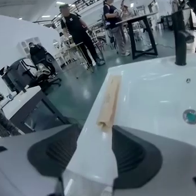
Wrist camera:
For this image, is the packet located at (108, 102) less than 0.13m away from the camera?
No.
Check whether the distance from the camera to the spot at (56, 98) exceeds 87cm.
Yes.
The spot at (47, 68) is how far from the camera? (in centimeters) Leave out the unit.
173.8
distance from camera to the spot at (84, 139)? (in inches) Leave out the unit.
7.4
